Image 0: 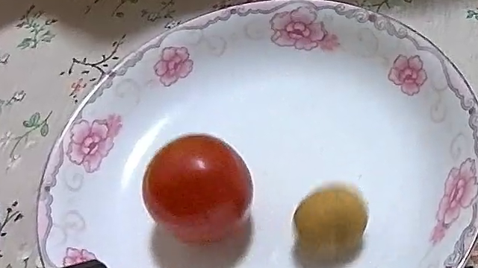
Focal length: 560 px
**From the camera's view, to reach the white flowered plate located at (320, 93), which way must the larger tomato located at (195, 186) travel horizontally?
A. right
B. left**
A. right

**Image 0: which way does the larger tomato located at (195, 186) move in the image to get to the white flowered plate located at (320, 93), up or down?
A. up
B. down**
A. up

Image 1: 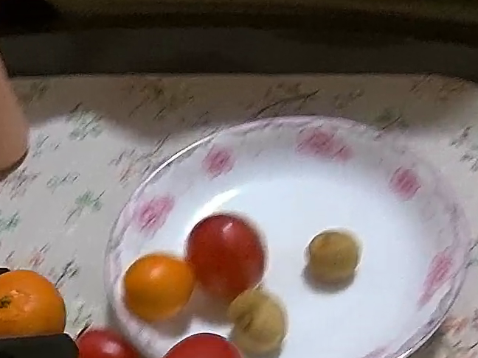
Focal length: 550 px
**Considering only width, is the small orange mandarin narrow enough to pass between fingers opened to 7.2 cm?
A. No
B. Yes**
B. Yes

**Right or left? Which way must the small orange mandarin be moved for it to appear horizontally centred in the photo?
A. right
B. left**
A. right

